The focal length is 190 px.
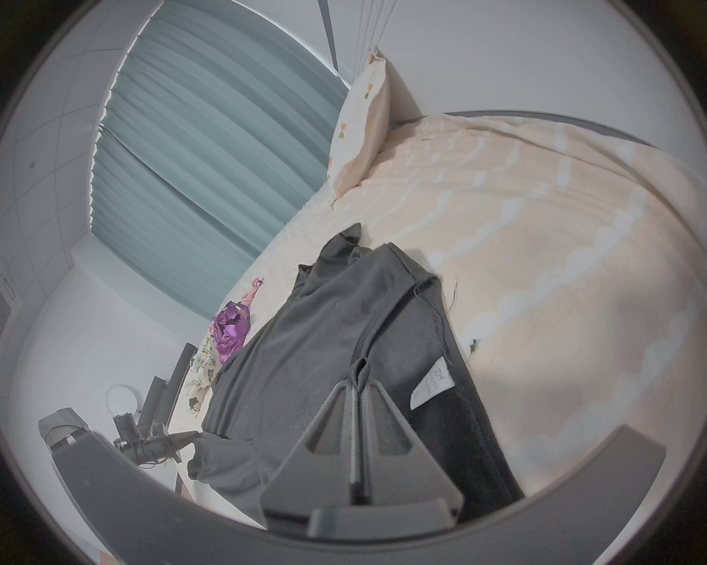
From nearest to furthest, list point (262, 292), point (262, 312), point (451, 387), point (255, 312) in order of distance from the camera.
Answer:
point (451, 387) → point (262, 312) → point (255, 312) → point (262, 292)

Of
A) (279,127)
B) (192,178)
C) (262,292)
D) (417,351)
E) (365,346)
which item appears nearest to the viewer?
(417,351)

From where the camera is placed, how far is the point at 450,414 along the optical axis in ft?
0.271

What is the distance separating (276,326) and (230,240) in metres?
1.745

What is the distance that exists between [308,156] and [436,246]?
1.483m

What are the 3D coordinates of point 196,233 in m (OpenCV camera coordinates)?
(-1.552, -0.486, 1.537)

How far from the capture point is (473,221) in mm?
158

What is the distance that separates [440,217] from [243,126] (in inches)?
64.61

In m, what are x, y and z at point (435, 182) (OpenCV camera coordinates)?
(0.116, -0.139, 0.236)

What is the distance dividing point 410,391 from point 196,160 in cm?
200.3

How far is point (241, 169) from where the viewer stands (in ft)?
4.111

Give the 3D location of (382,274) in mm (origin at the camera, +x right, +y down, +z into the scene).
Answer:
(27, -7, 172)

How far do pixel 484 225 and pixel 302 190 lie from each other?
5.078 feet

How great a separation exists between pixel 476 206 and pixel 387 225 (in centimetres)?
12.5

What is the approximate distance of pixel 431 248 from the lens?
0.589 feet

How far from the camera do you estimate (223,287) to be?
1.985 metres

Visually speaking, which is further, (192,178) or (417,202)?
(192,178)

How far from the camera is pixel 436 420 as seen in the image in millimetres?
86

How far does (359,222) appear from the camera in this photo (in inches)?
13.24

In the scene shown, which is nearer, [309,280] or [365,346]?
[365,346]

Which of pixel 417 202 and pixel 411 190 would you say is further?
pixel 411 190

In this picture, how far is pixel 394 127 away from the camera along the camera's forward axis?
57.8cm

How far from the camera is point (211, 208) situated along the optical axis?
1.428 m
